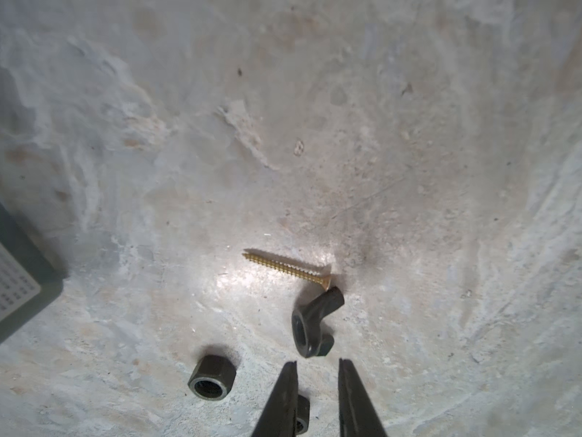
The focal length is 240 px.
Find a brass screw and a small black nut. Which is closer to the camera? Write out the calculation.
Brass screw: at (321, 279), depth ≈ 10.5 cm
Small black nut: at (212, 378), depth ≈ 12.6 cm
Depths: 10.5 < 12.6
Answer: brass screw
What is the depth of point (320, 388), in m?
0.147
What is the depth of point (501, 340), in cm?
12.5
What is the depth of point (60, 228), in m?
0.103
